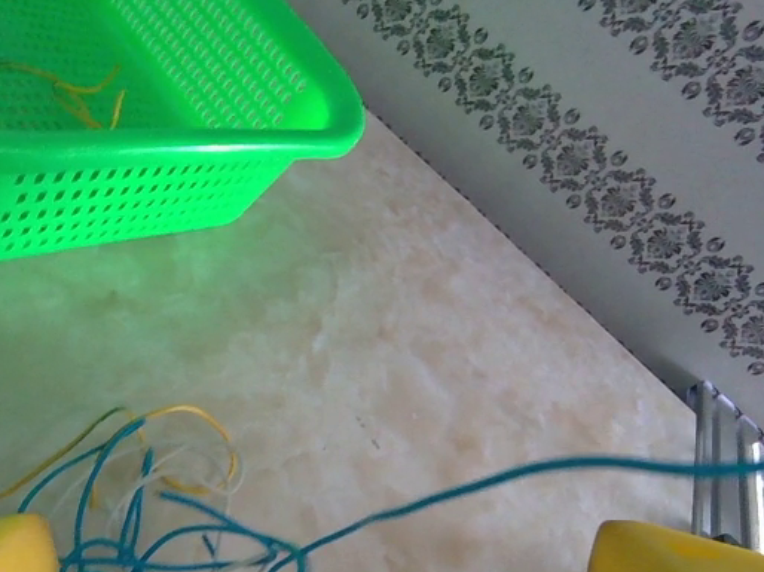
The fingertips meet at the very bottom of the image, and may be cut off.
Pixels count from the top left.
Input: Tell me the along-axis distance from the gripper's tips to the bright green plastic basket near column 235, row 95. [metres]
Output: 0.326m
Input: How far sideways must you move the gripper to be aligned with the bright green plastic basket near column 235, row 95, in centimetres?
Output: 5.5cm left
